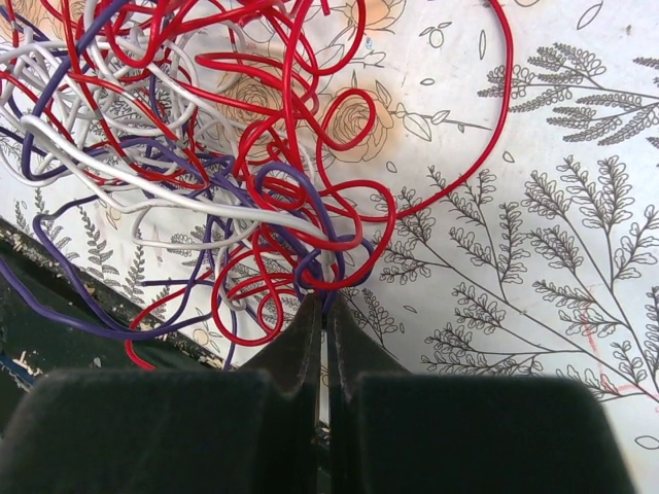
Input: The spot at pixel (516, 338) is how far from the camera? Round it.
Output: Roughly 5 inches
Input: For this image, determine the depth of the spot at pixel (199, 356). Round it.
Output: Roughly 8 inches
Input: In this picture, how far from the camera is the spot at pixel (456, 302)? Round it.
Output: Roughly 5 inches
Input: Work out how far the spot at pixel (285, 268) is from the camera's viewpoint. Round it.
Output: Roughly 6 inches
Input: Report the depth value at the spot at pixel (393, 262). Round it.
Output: Roughly 6 inches
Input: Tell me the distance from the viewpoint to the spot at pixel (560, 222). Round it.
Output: Roughly 5 inches
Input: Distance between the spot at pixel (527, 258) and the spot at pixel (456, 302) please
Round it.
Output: Roughly 1 inch
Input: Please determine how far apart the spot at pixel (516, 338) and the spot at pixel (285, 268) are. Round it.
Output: Roughly 3 inches
